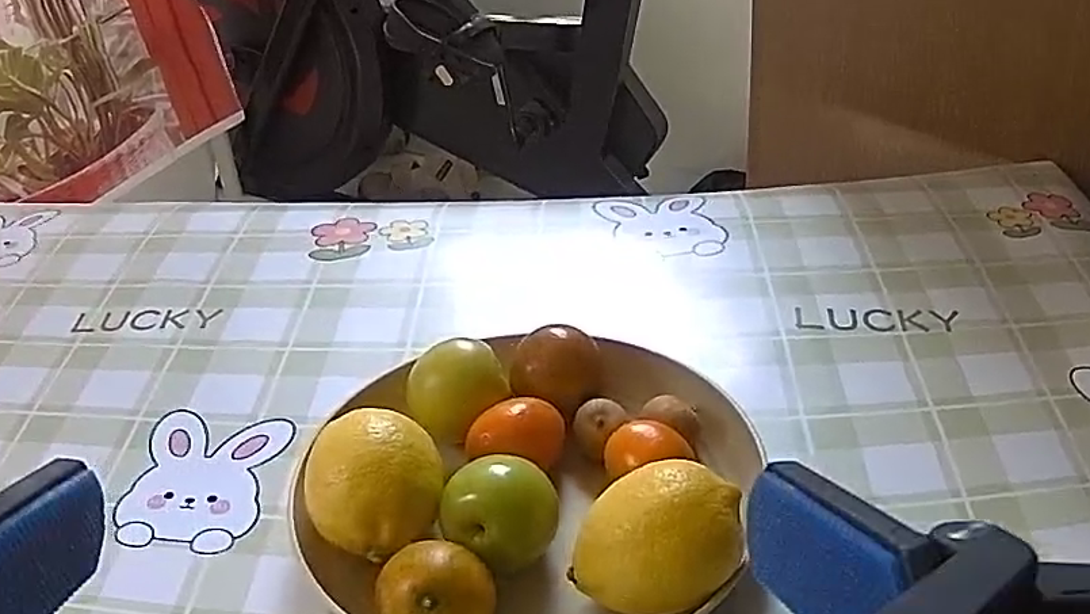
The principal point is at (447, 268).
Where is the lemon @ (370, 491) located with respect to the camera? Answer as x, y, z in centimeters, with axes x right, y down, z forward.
(-1.7, 9.9, 36.7)

